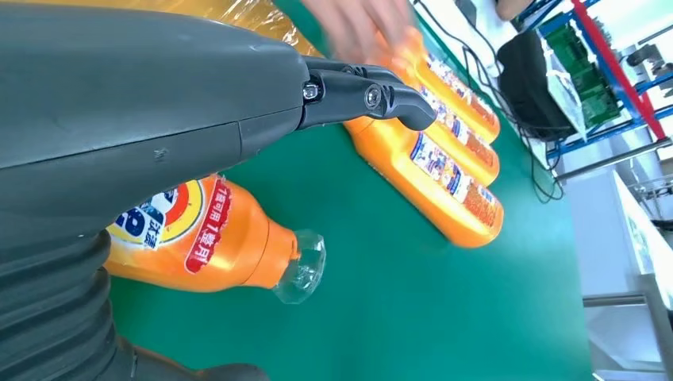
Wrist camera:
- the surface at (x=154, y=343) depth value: 0.232 m.
